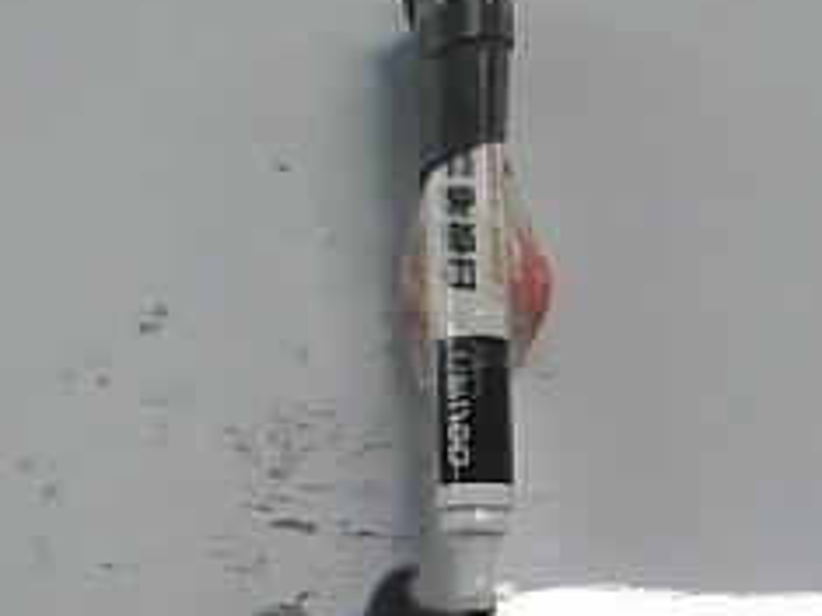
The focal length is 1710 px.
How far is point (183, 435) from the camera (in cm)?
34.3
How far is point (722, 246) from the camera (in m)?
0.351
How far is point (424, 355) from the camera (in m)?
0.332
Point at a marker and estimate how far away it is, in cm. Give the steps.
Position in the image: (477, 274)
Opposite edges: (404, 288), (547, 288)
Apparent size = 547 - 404 = 143 px
Real size ≈ 2.9 cm
Depth = focal length · real size / apparent size = 1710 · 2.9 / 143 = 34.7 cm
